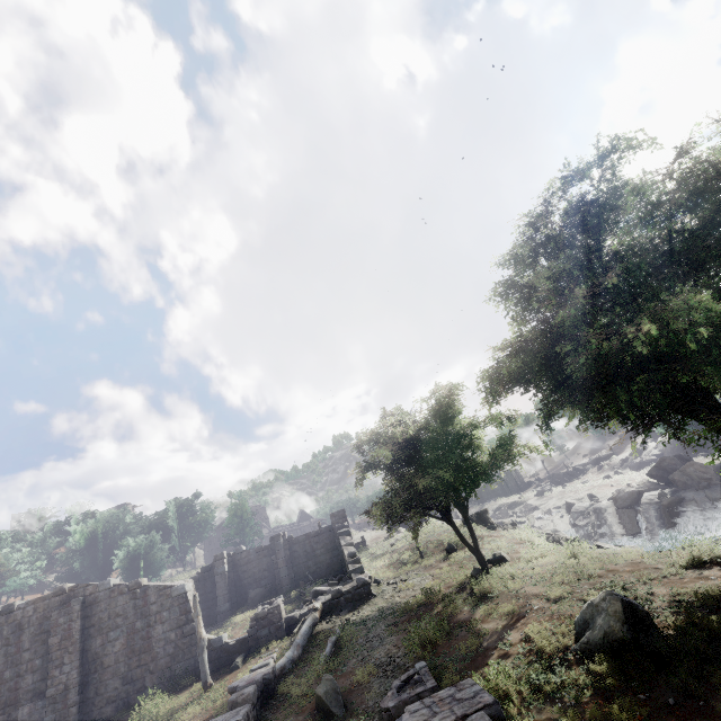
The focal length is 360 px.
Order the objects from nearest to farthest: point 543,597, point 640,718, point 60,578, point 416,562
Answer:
point 640,718
point 543,597
point 416,562
point 60,578

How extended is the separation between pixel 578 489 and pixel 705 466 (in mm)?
27461

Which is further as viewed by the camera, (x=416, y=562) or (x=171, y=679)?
(x=416, y=562)

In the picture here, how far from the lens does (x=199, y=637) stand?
15703mm

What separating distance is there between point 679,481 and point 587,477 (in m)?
42.0

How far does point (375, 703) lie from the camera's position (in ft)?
34.0

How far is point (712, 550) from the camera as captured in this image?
11.9 metres

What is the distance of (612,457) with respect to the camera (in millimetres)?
73750

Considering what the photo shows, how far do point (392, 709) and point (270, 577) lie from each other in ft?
68.7

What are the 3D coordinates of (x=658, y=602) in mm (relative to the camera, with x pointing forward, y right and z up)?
(9898, 8182, -6635)

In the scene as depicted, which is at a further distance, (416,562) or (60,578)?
(60,578)

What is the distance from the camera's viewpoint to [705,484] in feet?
116

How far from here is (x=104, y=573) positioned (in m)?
50.9

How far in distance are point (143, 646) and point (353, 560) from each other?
436 inches

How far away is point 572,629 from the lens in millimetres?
9664

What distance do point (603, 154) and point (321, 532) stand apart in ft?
94.8

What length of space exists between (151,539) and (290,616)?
3556cm

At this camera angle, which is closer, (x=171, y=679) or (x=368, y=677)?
(x=368, y=677)

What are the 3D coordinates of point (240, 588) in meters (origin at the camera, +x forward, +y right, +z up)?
(26.81, -8.92, -16.97)

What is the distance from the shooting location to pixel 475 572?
15539 mm

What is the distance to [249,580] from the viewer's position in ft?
88.8

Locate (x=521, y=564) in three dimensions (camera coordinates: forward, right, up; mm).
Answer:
(17094, 7612, -9695)

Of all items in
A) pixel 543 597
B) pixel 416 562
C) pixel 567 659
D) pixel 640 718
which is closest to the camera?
pixel 640 718
